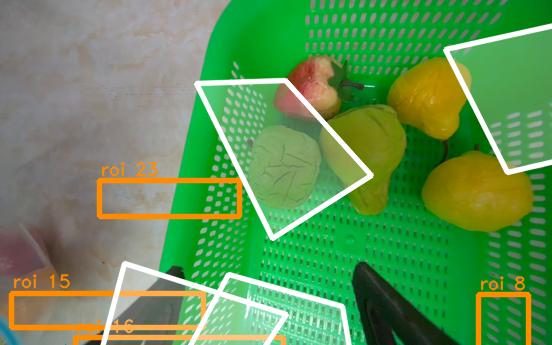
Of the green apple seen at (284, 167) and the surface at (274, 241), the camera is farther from the surface at (274, 241).
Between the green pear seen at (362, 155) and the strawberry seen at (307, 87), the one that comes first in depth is the green pear.
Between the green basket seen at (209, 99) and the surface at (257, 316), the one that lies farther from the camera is the surface at (257, 316).
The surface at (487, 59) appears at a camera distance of 0.153 m.
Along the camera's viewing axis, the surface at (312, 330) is 0.186 m out.
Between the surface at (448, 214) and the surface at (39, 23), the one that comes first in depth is the surface at (448, 214).
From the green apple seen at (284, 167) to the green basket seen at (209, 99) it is 0.071 m.
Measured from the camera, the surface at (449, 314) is 0.165 m away.
